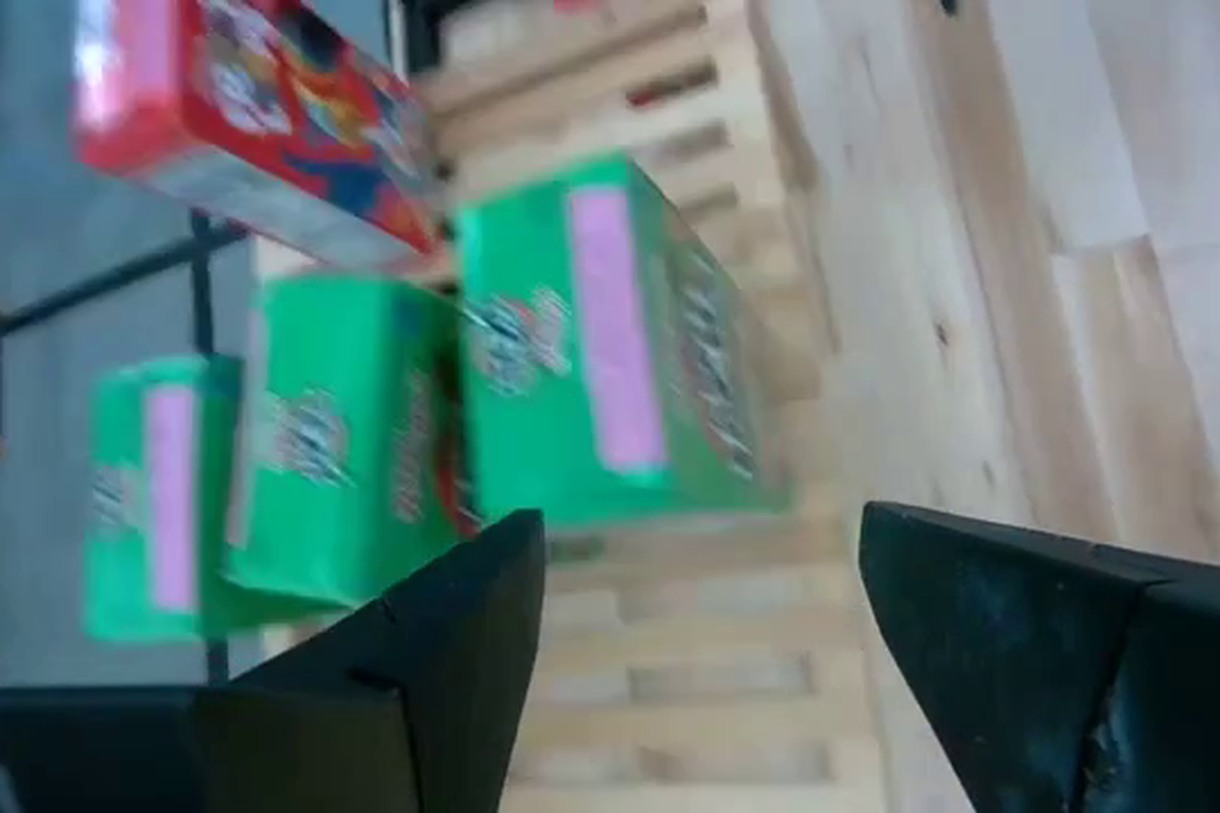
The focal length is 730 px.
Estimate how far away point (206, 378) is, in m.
0.181
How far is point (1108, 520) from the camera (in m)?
0.353
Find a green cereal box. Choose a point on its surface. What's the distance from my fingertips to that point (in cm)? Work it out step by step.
Where the fingertips would meet: at (700, 542), depth ≈ 11.0 cm
Green cereal box: at (166, 403), depth ≈ 18.1 cm
Ahead = object depth - fingertip depth = 18.1 - 11.0 = 7.1 cm
Right of the fingertips ≈ -12.6 cm
Down from the fingertips ≈ -2.2 cm
Straight-line distance = √(ahead² + right² + down²) = √(7.1² + (-12.6)² + (-2.2)²) = 14.6 cm
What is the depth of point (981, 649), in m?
0.074
